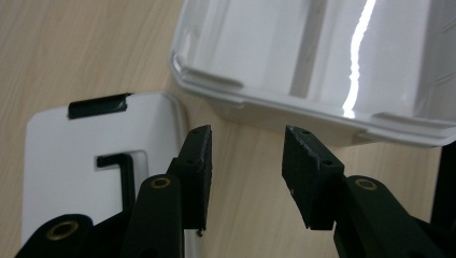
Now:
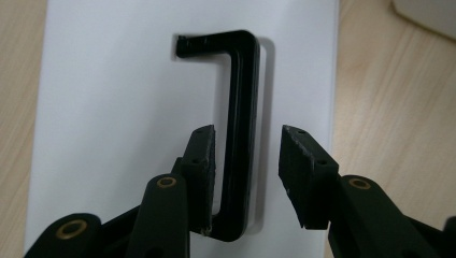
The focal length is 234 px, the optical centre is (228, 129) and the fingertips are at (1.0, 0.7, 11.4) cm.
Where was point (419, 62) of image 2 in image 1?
[239, 140]
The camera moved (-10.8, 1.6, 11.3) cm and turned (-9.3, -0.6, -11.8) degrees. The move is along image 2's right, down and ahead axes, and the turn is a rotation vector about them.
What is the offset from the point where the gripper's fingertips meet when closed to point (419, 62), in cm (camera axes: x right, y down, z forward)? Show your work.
Match in image 1: (239, 140)
Lens distortion: small
Corrected for the turn = (239, 140) rotated by (9.3, 0.6, 11.8) degrees = (243, 104)
Parallax in x = 243 - 419 = -176 px
Pixels from centre = 243 - 228 = 15 px
Depth = (focal length * move right - pixels from centre * move ahead) / parallax = (234 * (-10.8) - 15 * 11.3) / (-176) = (-2527.2 - 169.5) / (-176) = -2696.7 / (-176) = 15.3 cm
Right of the camera ~ 12.7 cm
Down from the camera ~ -4.4 cm
From the fingertips = (right, down, depth) - fingertips = (12.7, -4.4, 15.3) - (1.0, 0.7, 11.4) = (11.7, -5.1, 3.9) cm
Would the fingertips close on that exact spot? no
